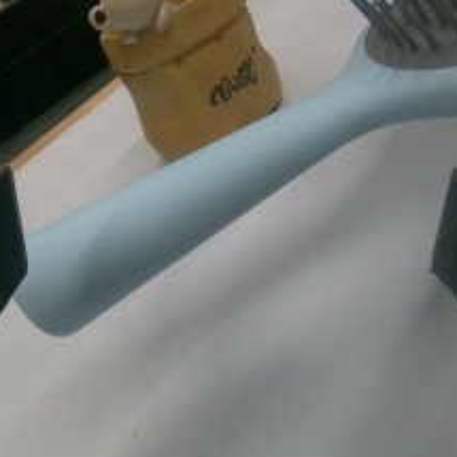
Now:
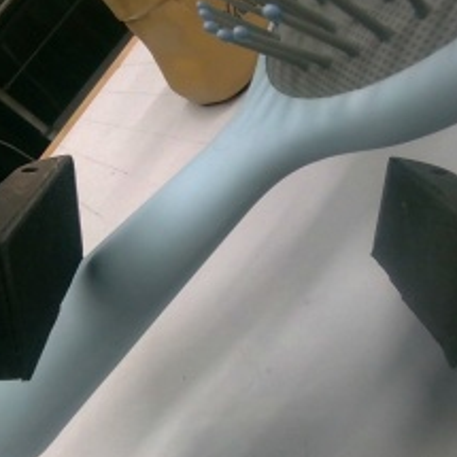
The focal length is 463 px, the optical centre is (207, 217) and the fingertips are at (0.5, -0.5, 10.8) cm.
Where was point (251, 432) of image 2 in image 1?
out of view
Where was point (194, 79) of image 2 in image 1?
[172, 138]
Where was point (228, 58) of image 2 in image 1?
[212, 125]
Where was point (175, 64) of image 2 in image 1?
[158, 121]
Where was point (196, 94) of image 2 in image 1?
[171, 152]
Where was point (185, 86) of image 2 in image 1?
[162, 142]
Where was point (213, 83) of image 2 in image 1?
[191, 144]
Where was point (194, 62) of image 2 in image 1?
[178, 122]
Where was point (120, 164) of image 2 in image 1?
[79, 206]
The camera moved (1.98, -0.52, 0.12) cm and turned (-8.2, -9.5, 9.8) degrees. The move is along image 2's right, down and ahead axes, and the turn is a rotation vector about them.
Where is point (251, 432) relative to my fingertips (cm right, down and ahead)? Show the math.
Match in image 1: out of view, so can't triangulate
Depth by eye ~ 12.7 cm
Right of the camera = (x - centre x) * depth / focal length = (251 - 207) * 12.7 / 463 = 1.2 cm
Down from the camera = (y - centre y) * depth / focal length = (432 - 217) * 12.7 / 463 = 5.9 cm
From the fingertips = (right, down, depth) - fingertips = (1.2, 5.9, 12.7) - (0.5, -0.5, 10.8) = (0.7, 6.4, 1.9) cm
Between the fingers? no
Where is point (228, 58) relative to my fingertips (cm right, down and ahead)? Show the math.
Match in image 1: (212, 125)
Lens distortion: small
Without the rotation = (212, 125) rotated by (8.2, 9.5, -9.8) degrees = (269, 46)
Disparity in x = 269 - 228 = 41 px
Pixels from centre = 269 - 207 = 62 px
Depth = (focal length * move right - pixels from centre * move ahead) / disparity = (463 * 1.98 - 62 * 0.12) / 41 = (916.74 - 7.44) / 41 = 909.3 / 41 = 22.2 cm
Right of the camera = (x - centre x) * depth / focal length = (228 - 207) * 22.2 / 463 = 1.0 cm
Down from the camera = (y - centre y) * depth / focal length = (58 - 217) * 22.2 / 463 = -7.6 cm
From the fingertips = (right, down, depth) - fingertips = (1.0, -7.6, 22.2) - (0.5, -0.5, 10.8) = (0.5, -7.1, 11.4) cm
Between the fingers? no
